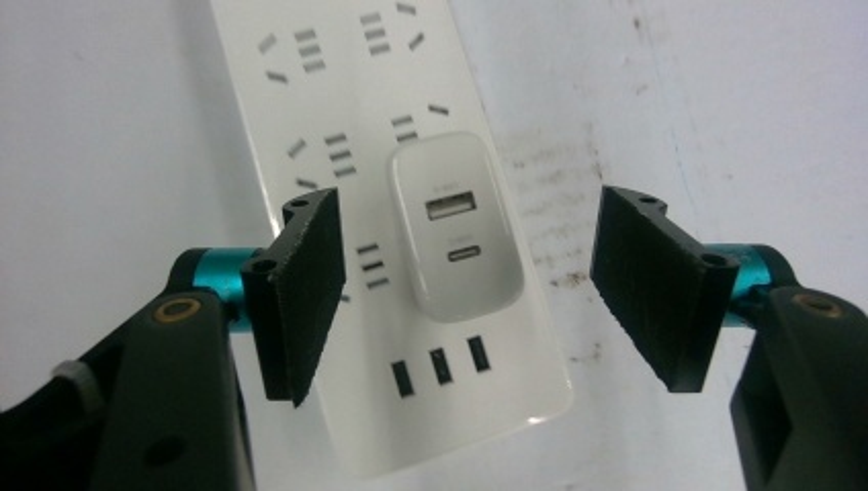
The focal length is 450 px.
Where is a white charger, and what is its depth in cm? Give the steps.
Pixel: (480, 238)
Edges: (432, 138), (477, 315)
Size in the image = √((477 - 432)² + (315 - 138)²) = 183 px
Actual size ≈ 6.5 cm
Depth = focal length × actual size / size in the image = 450 × 6.5 / 183 = 16.0 cm
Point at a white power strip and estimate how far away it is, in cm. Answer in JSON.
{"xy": [353, 80], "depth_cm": 16.6}
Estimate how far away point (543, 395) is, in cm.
15.5
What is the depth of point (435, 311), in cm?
15.3
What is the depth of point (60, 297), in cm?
17.9
